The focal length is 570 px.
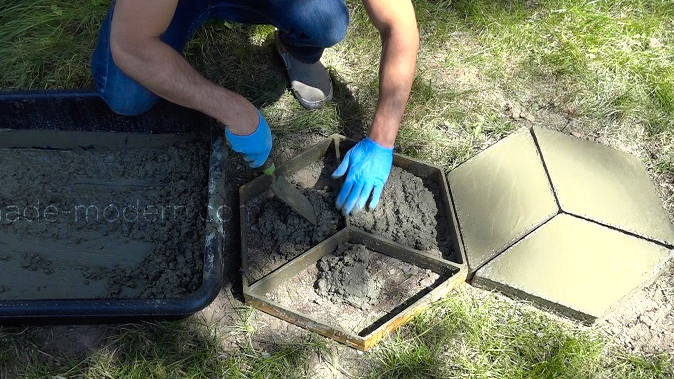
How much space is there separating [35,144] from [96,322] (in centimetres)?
86

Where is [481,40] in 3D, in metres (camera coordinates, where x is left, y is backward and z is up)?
(-0.68, -2.73, 0.70)

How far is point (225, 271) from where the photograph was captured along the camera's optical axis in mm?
1979

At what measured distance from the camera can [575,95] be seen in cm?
257

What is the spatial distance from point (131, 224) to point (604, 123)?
1.99 m

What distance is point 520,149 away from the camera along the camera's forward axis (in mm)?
2332

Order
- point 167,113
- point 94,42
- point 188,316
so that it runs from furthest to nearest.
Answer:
point 94,42
point 167,113
point 188,316

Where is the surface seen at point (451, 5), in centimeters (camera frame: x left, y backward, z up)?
(-56, -284, 90)

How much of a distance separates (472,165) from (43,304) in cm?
160

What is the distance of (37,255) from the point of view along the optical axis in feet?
6.18

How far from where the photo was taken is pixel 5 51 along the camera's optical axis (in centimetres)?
247

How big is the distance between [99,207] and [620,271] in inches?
74.2

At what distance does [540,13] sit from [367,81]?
99cm

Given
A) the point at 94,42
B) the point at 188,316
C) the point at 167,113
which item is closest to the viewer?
the point at 188,316

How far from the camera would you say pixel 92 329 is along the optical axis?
1818 mm

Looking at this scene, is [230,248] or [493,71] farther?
[493,71]

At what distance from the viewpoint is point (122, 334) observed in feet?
5.94

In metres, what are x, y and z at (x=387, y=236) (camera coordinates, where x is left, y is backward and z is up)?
(-0.18, -2.00, -0.17)

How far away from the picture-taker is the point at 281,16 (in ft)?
6.92

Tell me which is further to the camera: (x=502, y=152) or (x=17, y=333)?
(x=502, y=152)

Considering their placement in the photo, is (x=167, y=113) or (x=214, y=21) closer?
(x=167, y=113)

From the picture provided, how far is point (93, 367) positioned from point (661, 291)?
1984 mm

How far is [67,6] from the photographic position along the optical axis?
2625 mm
